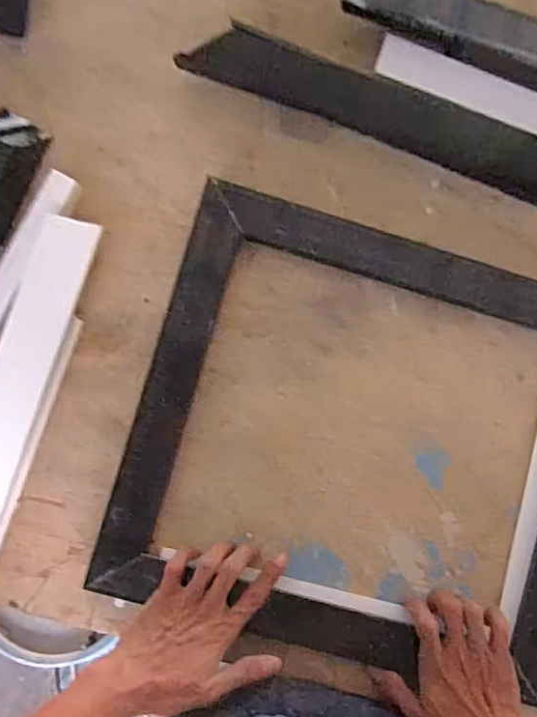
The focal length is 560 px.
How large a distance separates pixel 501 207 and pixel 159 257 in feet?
1.175

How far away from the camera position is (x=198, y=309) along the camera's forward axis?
58.5 cm

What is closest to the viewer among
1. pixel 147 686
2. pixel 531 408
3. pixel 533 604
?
pixel 147 686

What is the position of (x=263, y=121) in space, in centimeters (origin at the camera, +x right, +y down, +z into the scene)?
(0.4, -23.2, 65.3)

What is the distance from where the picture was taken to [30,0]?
0.671 metres

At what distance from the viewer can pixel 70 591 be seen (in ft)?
1.757

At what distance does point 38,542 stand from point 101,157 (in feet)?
1.256

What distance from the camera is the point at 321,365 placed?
1.901ft

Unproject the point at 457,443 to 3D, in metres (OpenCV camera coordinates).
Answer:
(0.197, 0.089, 0.548)

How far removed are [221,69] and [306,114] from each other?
0.298 ft

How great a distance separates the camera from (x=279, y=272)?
59.6cm

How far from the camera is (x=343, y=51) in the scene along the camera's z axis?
655 mm

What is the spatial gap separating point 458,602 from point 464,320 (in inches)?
11.37

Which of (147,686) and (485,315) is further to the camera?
(485,315)

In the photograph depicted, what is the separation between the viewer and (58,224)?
61.0 centimetres

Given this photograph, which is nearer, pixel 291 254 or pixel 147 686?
pixel 147 686

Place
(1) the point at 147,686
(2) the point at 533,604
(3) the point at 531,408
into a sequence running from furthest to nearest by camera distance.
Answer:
(3) the point at 531,408
(2) the point at 533,604
(1) the point at 147,686

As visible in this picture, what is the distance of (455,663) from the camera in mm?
444

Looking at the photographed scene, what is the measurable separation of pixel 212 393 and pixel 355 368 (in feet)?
0.479

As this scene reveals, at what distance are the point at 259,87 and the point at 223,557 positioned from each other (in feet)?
1.556

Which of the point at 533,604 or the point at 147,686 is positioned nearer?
the point at 147,686

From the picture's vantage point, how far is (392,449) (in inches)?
21.53

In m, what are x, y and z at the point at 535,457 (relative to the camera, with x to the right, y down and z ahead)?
(0.277, 0.102, 0.532)
